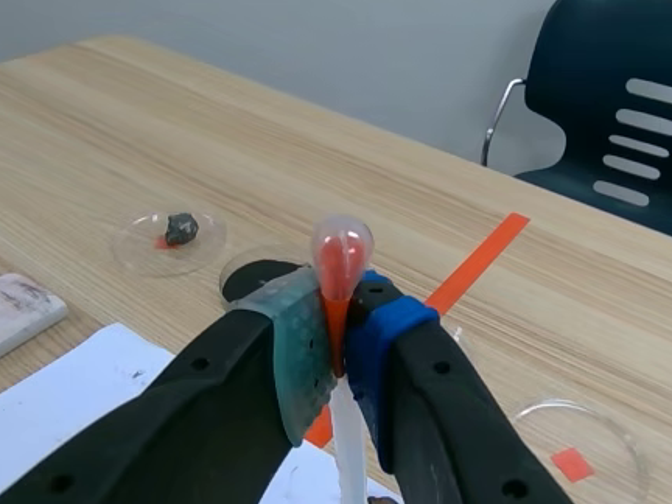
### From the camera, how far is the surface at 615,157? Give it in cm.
113.4 centimetres

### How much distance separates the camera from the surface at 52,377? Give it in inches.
16.3 inches

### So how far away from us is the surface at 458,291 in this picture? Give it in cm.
48.7 centimetres

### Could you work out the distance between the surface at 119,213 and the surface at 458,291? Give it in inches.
12.1 inches

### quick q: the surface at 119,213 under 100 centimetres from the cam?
Yep

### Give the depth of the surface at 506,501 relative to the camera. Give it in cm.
6.0 centimetres

